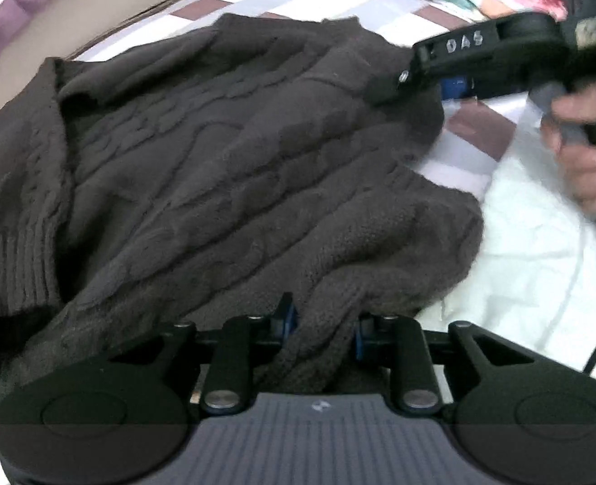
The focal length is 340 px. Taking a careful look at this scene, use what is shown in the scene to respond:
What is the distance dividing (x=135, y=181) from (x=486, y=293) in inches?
8.37

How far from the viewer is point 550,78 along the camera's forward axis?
0.449ft

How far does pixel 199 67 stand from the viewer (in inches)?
9.32

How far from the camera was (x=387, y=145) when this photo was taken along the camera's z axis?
20.7cm

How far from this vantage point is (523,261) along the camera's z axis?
176 millimetres

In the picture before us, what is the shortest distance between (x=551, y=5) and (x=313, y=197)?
520 millimetres

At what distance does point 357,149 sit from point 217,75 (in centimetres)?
13.1

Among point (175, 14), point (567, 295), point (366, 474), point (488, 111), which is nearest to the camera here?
point (366, 474)

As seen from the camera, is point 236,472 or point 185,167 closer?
point 236,472

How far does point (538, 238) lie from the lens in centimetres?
18.2

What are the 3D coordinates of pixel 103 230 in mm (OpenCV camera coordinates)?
(-114, -5, 175)

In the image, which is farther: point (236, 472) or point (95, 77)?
point (95, 77)

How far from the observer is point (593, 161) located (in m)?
0.146

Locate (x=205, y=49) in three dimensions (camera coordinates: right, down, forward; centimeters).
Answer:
(-7.6, -15.0, 23.0)

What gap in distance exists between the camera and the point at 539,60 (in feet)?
0.419

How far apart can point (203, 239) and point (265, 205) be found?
0.119 feet

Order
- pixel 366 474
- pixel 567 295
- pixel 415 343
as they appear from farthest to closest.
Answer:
pixel 567 295 > pixel 415 343 > pixel 366 474

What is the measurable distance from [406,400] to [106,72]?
0.285 meters

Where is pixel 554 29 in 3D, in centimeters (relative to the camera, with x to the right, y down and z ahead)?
(12.9, -10.7, 10.9)

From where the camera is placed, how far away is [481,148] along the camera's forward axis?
0.231 metres

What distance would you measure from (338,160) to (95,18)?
0.418 metres

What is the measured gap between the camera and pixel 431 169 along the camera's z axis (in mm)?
221

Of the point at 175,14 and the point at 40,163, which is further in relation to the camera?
the point at 175,14
